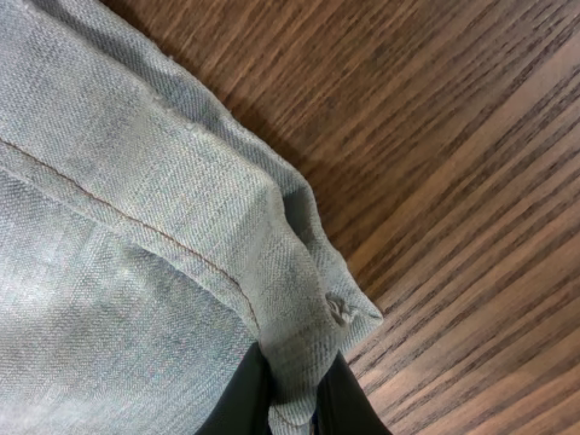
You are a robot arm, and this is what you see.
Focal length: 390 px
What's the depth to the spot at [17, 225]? The z-distance from the camera to the spot at [17, 225] is 0.094 meters.
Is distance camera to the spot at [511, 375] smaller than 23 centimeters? yes
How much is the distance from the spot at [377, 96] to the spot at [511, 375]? The spot at [511, 375] lies at a distance from the spot at [377, 96] of about 0.075 meters.
